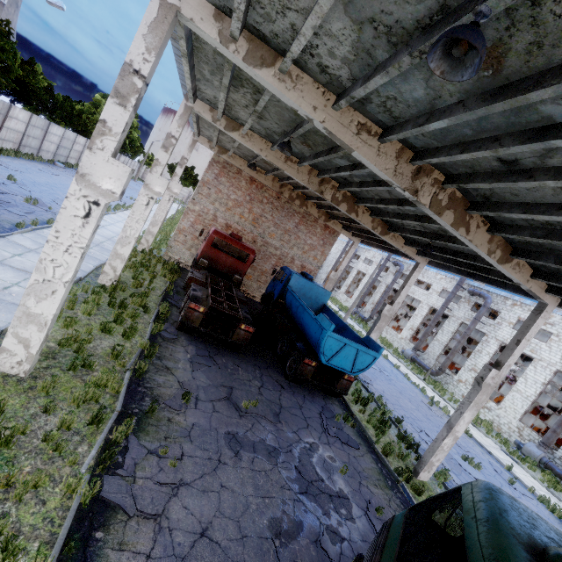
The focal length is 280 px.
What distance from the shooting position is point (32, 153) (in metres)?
26.3

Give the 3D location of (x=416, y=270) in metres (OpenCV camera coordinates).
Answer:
(7.21, -0.54, 14.93)

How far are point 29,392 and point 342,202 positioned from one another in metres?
12.1

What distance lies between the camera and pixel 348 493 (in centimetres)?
772

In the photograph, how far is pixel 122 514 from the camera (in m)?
4.58

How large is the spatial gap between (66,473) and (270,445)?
15.6ft

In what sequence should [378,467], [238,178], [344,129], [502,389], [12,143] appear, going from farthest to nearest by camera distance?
1. [502,389]
2. [12,143]
3. [238,178]
4. [378,467]
5. [344,129]

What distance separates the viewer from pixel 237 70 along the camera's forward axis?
22.4ft

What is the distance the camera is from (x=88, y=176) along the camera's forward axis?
5133mm

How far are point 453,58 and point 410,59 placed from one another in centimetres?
92

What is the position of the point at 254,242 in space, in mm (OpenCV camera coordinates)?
(-1923, -2742, 20172)

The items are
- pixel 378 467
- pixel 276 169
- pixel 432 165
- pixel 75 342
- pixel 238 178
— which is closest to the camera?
pixel 432 165

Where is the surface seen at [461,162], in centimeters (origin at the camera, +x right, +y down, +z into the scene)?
(393, -257, 612)

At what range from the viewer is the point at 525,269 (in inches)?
337

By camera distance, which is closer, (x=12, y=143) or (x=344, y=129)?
(x=344, y=129)

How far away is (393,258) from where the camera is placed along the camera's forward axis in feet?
146

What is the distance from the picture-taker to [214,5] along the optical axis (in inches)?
193

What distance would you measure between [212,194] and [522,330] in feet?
56.7

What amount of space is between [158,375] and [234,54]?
26.0 feet

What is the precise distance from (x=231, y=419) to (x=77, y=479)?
405 centimetres

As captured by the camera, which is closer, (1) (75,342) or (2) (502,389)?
(1) (75,342)

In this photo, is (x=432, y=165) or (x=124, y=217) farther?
(x=124, y=217)

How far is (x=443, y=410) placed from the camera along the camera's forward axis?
2048 centimetres
